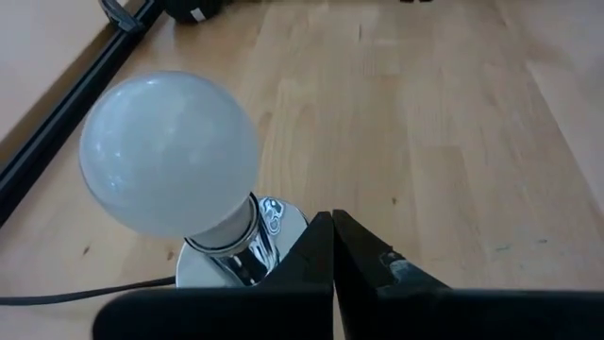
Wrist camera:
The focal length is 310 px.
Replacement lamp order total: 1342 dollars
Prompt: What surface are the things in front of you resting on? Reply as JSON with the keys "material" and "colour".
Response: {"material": "wood", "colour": "light brown"}

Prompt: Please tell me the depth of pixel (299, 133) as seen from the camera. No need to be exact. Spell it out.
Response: twenty-eight centimetres

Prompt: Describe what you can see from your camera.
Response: A round white globe on a shiny metallic base stands towards the left, with a dark cord running off to the left edge. My black gripper is at the bottom of the view, and much of the tabletop beyond it is clear. A black bar runs along the left side, and parts of other dark objects show at the top.

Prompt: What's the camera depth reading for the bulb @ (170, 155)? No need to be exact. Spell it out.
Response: nine centimetres

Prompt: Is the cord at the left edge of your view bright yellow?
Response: No, it's dark.

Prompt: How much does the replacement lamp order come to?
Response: 1342 dollars

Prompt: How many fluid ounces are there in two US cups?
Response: 16 fluid ounces

